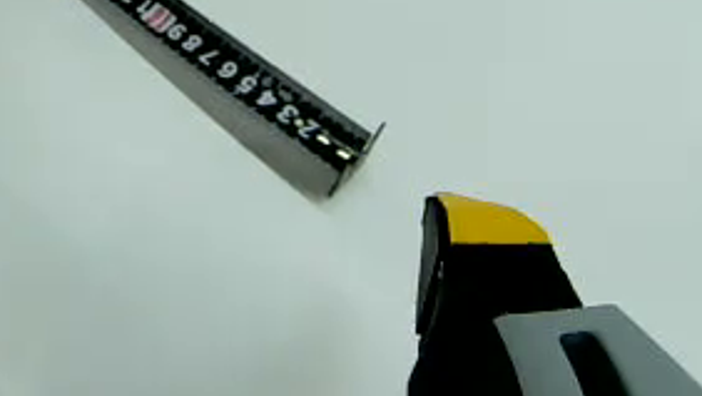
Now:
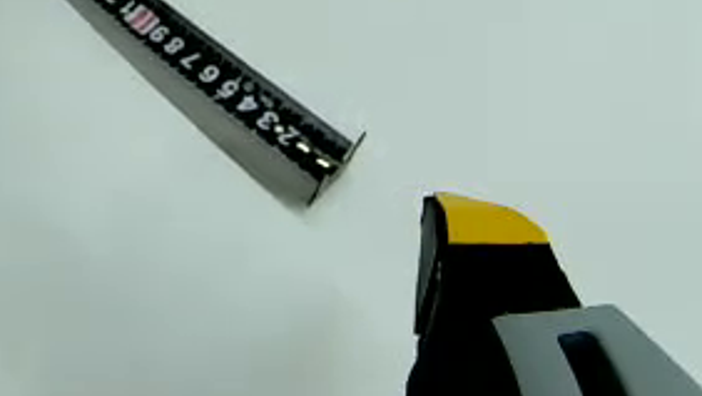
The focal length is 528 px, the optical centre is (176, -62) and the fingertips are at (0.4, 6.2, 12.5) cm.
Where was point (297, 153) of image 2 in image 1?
[318, 145]
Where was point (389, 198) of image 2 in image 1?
[408, 187]
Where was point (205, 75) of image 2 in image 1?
[224, 72]
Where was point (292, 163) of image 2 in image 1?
[313, 155]
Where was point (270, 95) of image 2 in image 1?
[288, 90]
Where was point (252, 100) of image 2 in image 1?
[271, 95]
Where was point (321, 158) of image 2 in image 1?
[342, 150]
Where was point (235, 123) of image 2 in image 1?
[255, 117]
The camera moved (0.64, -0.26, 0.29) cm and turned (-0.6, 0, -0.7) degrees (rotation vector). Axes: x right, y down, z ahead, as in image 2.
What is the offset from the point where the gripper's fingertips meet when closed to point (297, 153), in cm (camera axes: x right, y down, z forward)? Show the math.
Same point in image 1: (318, 145)
Lens distortion: too large to triangulate
Depth ≈ 16.6 cm
Right of the camera ≈ 4.1 cm
Down from the camera ≈ 7.3 cm
Offset = (right, down, depth) - fingertips = (4.1, 7.3, 16.6) - (0.4, 6.2, 12.5) = (3.7, 1.1, 4.1) cm
Between the fingers? no
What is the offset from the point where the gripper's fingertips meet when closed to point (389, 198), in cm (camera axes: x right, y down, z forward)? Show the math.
Same point in image 1: (408, 187)
Lens distortion: too large to triangulate
Depth ≈ 16.4 cm
Right of the camera ≈ 7.7 cm
Down from the camera ≈ 9.4 cm
Offset = (right, down, depth) - fingertips = (7.7, 9.4, 16.4) - (0.4, 6.2, 12.5) = (7.3, 3.2, 3.9) cm
Between the fingers? no
